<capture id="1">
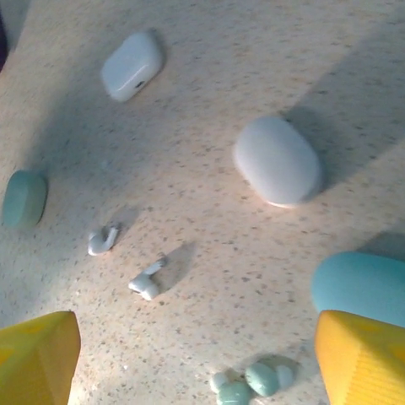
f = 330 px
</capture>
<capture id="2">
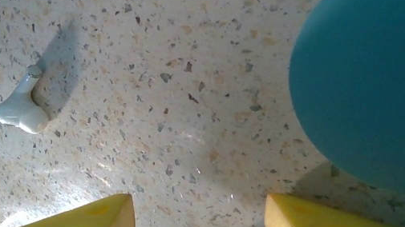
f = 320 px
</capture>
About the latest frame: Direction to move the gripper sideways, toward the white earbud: left.
